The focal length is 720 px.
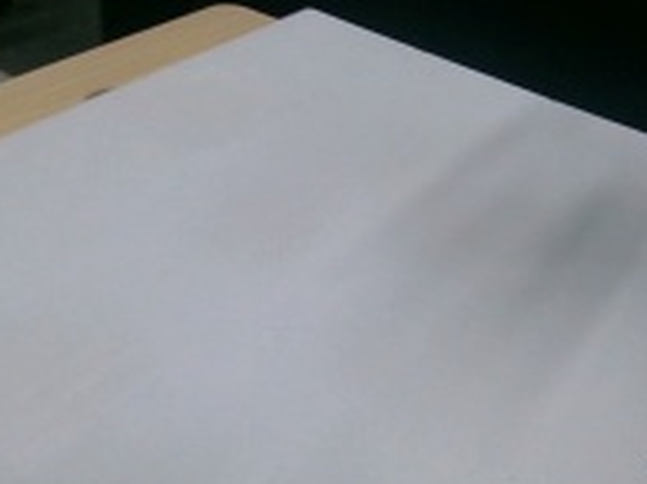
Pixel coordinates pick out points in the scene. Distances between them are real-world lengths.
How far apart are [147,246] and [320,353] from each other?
4.71 inches

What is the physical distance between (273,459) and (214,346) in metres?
0.071

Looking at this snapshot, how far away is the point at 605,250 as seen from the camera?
0.476m

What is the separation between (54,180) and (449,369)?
26.3 cm

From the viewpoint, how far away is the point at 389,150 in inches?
20.97

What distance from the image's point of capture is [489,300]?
418mm

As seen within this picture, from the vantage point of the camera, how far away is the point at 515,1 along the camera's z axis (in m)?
1.008

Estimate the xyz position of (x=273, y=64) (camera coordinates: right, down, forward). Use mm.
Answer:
(-44, -149, 619)

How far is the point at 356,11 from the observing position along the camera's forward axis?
1187 mm

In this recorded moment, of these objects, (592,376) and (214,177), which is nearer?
(592,376)

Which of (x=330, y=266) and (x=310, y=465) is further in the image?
(x=330, y=266)

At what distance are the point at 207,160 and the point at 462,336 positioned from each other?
0.207m

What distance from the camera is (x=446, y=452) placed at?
0.328m

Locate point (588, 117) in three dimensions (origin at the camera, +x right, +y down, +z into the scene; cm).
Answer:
(21.8, -10.2, 63.1)

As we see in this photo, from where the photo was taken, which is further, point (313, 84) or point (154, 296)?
point (313, 84)

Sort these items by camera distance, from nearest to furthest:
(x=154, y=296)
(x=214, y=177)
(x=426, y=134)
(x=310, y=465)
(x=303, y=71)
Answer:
1. (x=310, y=465)
2. (x=154, y=296)
3. (x=214, y=177)
4. (x=426, y=134)
5. (x=303, y=71)

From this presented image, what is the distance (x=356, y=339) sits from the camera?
37.4cm

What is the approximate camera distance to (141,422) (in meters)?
0.309

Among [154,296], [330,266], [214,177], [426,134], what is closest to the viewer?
[154,296]

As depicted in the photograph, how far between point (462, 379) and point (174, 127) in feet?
0.896

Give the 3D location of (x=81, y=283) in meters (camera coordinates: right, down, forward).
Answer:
(-0.129, 0.022, 0.372)

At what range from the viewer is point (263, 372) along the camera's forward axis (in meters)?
0.345

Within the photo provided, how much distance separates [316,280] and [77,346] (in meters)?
0.137
